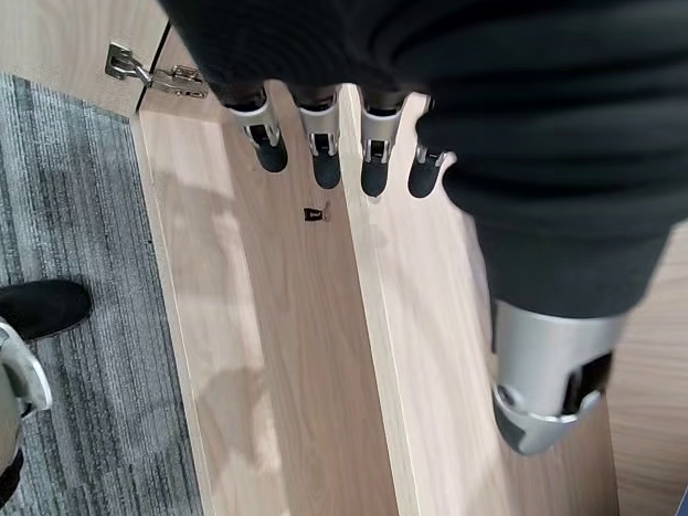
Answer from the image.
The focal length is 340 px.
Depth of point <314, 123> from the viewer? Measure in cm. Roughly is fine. Approx. 15 cm
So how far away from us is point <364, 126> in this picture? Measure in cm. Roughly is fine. Approx. 15 cm
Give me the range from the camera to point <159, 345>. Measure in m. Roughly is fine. Approx. 0.52 m
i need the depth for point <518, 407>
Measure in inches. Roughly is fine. Approx. 3 in
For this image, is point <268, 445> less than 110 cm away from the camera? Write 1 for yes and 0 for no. 1
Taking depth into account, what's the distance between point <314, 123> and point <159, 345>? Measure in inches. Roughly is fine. Approx. 19 in
